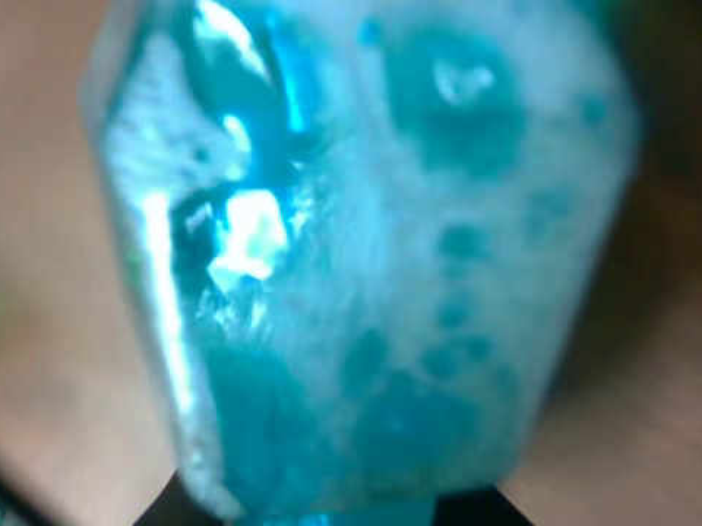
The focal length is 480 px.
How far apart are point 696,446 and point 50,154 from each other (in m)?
0.18

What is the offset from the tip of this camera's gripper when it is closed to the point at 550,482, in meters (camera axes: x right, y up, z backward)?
(0.059, -0.021, -0.029)

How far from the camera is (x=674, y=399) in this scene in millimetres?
101

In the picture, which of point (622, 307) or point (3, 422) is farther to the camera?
point (3, 422)

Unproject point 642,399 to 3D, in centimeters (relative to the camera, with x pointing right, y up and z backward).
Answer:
(6.0, -2.8, -10.3)

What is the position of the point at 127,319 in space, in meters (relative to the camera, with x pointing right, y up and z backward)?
(-0.078, -0.020, -0.158)

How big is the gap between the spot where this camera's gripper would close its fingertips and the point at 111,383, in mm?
127

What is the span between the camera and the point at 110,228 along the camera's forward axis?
13.9cm

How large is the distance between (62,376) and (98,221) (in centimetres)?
10.0

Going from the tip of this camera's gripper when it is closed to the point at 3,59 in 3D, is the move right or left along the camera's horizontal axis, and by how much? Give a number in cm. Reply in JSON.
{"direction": "left", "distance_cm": 8.5}

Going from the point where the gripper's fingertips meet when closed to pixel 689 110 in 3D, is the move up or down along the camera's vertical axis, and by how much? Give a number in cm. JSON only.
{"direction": "up", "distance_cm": 5.8}

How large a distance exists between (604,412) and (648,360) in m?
0.02

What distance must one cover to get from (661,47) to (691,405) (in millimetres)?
69

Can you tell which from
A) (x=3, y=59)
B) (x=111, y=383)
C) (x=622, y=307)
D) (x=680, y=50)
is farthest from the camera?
(x=111, y=383)

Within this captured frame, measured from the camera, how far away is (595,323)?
0.328 feet

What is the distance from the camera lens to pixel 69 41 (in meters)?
0.11

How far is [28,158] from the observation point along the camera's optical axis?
0.448ft

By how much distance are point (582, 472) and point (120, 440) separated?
18.5 cm

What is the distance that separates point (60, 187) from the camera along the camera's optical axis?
0.452ft

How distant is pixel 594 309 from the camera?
9.9 cm

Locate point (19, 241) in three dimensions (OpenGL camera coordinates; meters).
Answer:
(-0.120, 0.008, -0.160)

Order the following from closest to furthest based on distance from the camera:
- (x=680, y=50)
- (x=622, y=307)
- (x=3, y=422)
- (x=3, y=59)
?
(x=680, y=50) < (x=622, y=307) < (x=3, y=59) < (x=3, y=422)

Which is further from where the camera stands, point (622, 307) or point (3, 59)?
point (3, 59)

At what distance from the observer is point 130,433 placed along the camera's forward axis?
200 mm

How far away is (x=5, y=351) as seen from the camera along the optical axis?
0.683ft
